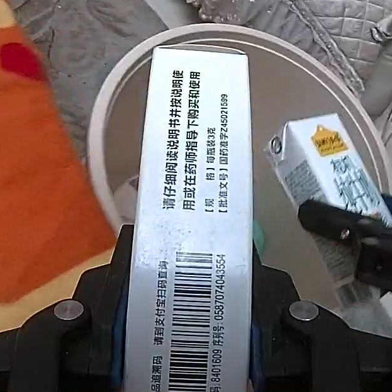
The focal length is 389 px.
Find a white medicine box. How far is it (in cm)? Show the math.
Location: (190, 201)
Edge pixels: (133, 246), (252, 253)
Apparent size = sqrt((252 - 133)**2 + (253 - 246)**2) = 119 px
Real size ~ 2.8 cm
Distance = focal length * real size / apparent size = 389 * 2.8 / 119 = 9.2 cm
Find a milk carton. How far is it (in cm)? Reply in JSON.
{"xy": [322, 170], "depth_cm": 20.8}
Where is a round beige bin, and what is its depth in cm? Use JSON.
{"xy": [322, 78], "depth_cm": 35.5}
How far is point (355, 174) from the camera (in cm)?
21.4
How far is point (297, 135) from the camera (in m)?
0.218
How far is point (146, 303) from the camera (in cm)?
8.2
